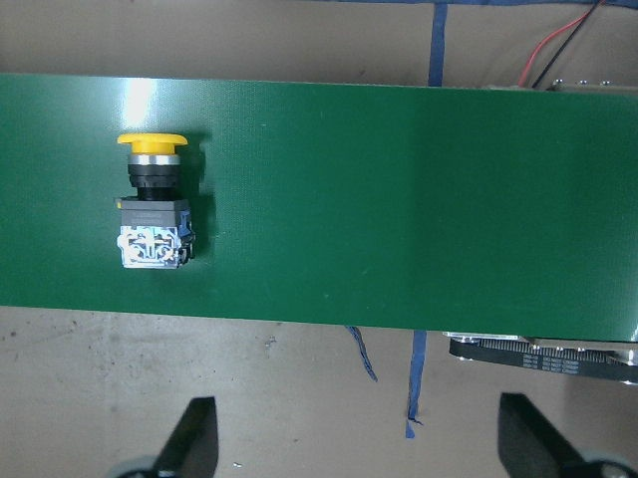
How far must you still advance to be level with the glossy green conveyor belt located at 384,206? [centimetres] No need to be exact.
14 cm more.
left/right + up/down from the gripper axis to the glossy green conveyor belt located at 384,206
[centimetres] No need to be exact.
Shift 3 cm to the right and 6 cm up.
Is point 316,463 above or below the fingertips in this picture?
In the picture, point 316,463 is below the fingertips.
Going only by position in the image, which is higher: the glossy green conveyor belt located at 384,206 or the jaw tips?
The glossy green conveyor belt located at 384,206 is higher in the image.
